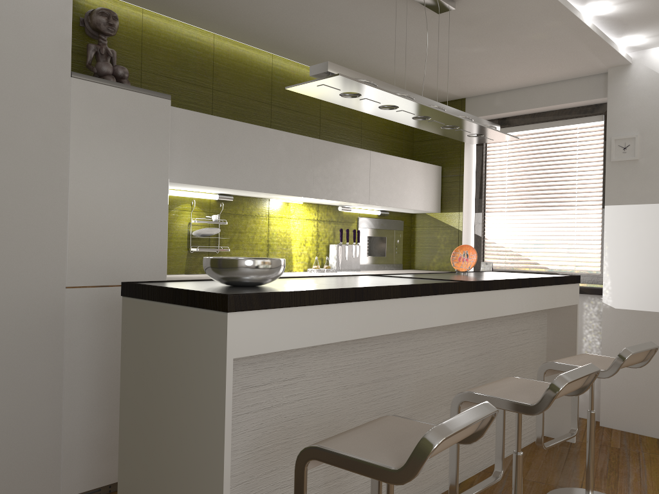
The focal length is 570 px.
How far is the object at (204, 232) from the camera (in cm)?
371.2
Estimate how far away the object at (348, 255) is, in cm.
468.3
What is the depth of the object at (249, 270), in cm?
218.1
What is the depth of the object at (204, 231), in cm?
371.2
